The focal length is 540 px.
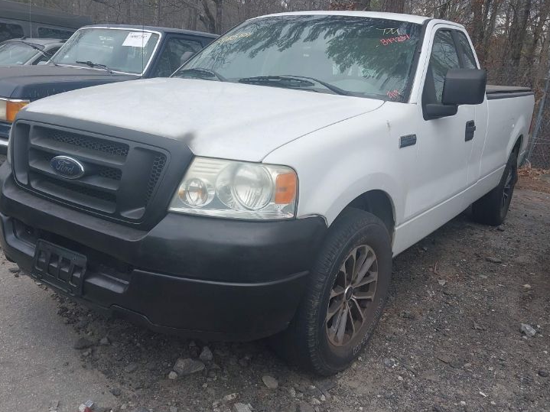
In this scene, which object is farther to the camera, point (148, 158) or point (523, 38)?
point (523, 38)

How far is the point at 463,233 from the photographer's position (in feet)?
17.9

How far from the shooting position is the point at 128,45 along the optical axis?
239 inches

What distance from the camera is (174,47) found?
20.4 feet

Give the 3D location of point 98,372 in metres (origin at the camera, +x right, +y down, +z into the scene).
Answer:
(-0.90, 0.85, 2.70)

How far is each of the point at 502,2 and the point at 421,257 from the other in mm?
11727

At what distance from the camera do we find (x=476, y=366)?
3.08m

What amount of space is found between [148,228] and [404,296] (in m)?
2.27

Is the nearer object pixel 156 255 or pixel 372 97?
pixel 156 255

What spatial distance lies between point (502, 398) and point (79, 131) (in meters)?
2.51

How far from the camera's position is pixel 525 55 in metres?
15.4

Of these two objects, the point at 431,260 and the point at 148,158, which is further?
the point at 431,260

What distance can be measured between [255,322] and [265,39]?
7.55 feet

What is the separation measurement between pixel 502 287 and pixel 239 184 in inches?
112

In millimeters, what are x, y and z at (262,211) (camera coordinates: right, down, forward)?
(-51, 22, 2220)

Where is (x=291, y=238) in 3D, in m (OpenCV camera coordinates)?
(0.07, 0.13, 2.23)

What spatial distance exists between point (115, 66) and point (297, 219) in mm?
4446

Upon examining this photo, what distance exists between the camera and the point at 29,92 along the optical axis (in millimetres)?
4598

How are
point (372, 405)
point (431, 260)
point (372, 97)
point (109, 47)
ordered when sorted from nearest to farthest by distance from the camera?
point (372, 405)
point (372, 97)
point (431, 260)
point (109, 47)

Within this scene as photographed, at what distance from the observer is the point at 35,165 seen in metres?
2.65

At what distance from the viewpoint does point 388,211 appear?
3155mm

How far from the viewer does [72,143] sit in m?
2.55

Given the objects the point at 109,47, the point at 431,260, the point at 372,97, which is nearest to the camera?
the point at 372,97
